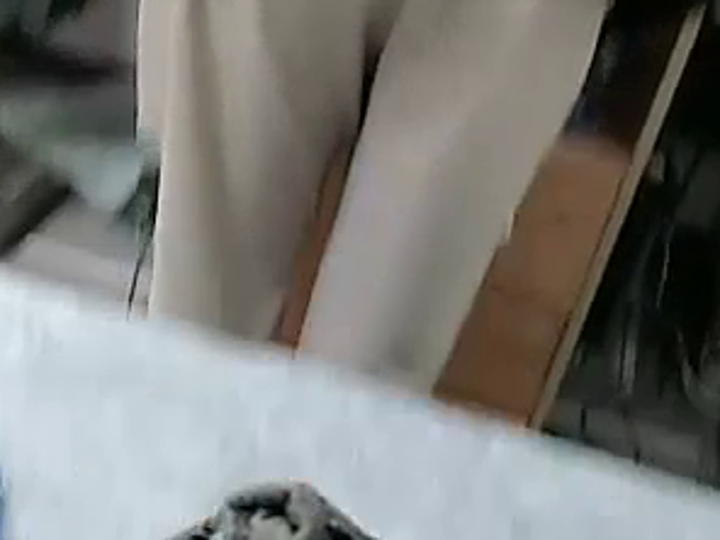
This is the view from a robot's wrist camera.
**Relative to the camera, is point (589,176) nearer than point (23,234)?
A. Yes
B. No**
A

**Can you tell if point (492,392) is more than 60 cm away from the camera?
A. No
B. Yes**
B

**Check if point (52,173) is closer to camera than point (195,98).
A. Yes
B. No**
B

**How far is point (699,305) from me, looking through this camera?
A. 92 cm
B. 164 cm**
B

